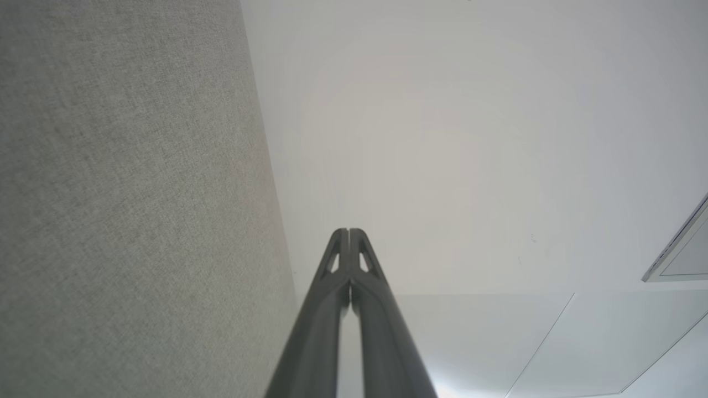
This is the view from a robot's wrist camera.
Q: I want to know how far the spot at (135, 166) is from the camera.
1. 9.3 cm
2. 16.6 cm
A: 2.
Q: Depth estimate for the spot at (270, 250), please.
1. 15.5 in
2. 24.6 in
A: 1.
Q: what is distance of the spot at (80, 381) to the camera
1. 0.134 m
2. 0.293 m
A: 1.
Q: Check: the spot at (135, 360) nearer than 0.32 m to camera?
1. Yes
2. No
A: 1.
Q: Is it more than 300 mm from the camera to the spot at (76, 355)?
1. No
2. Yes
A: 1.
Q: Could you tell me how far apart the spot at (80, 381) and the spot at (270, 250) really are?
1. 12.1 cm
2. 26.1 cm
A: 2.
